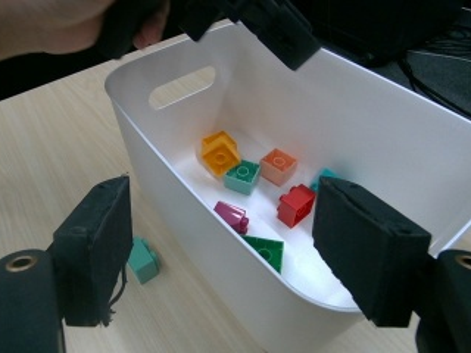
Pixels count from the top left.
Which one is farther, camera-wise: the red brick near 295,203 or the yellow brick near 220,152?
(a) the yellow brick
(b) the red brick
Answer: (a) the yellow brick
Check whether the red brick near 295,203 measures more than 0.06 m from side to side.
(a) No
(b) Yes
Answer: (a) No
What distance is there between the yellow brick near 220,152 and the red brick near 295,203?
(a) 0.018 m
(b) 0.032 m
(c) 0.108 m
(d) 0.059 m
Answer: (c) 0.108 m
